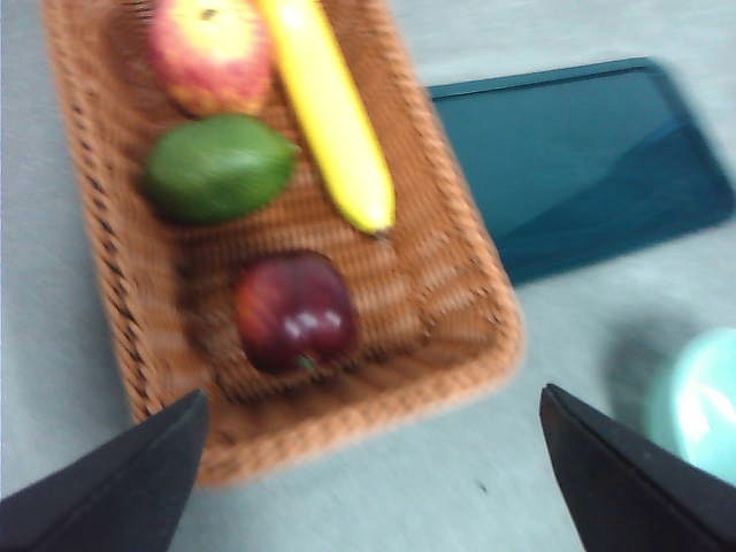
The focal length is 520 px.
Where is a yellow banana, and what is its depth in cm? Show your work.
Position in the image: (315, 74)
Opposite edges: (301, 124), (360, 100)
Size in pixels = sqrt((360 - 301)**2 + (124 - 100)**2) = 64 px
Physical size ~ 4.0 cm
Depth = focal length * physical size / size in pixels = 520 * 4.0 / 64 = 32.5 cm
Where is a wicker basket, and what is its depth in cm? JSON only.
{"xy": [441, 334], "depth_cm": 31.1}
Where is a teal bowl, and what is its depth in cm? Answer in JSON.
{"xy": [706, 385], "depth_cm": 37.4}
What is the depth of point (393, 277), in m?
0.333
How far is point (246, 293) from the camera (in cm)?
26.0
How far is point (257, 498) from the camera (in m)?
0.280
